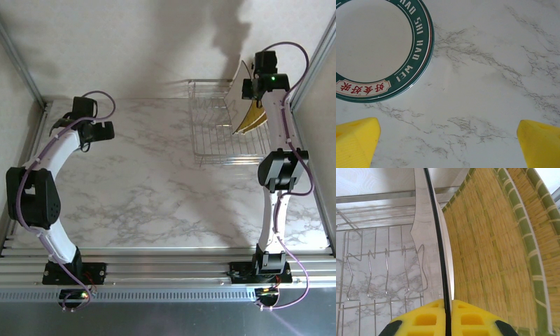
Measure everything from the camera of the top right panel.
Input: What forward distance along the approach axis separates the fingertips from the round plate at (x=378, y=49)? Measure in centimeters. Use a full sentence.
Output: Projected onto the approach axis, the distance from the fingertips to the round plate at (x=378, y=49) comes to 13.8 cm.
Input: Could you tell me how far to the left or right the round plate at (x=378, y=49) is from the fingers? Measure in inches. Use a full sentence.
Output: The horizontal offset in the image from the tool tip to the round plate at (x=378, y=49) is 4.3 in left.
